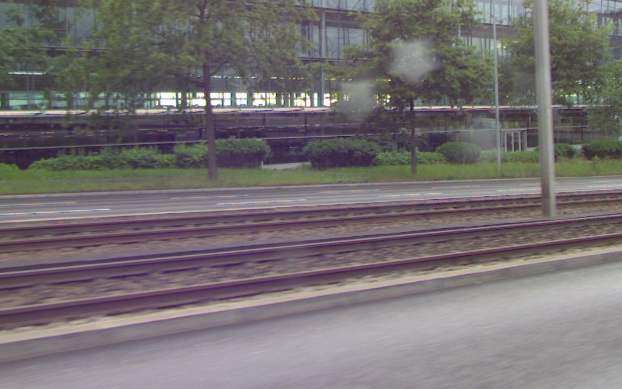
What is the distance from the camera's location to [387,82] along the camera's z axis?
29.2 meters

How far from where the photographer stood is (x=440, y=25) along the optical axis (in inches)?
1141

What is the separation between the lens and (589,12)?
1397 inches

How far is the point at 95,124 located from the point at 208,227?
51.2ft

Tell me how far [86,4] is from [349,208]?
16863 millimetres

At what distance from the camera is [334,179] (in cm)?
2676

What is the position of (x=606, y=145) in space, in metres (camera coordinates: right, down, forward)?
(25.64, -4.21, 53.61)

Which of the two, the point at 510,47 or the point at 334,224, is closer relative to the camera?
the point at 334,224

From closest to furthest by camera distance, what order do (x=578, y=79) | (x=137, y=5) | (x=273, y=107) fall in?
(x=137, y=5)
(x=578, y=79)
(x=273, y=107)

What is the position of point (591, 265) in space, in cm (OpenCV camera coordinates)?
(324, 77, 726)

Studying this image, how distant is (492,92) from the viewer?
35223mm

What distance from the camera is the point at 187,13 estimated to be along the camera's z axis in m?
19.6

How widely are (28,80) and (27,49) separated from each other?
12910 millimetres

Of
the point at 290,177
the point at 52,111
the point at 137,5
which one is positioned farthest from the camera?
the point at 52,111

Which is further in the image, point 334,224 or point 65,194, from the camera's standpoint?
point 65,194

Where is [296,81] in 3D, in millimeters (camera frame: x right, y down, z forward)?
(-649, -4715, 24972)

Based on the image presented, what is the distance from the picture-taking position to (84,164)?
2771 cm

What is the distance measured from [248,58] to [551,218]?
12798 millimetres

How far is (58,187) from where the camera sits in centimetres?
1958

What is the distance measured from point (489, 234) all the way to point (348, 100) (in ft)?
66.2

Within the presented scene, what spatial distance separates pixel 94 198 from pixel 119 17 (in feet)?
22.8

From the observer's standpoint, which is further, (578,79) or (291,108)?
(291,108)

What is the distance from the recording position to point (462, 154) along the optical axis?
1721 inches
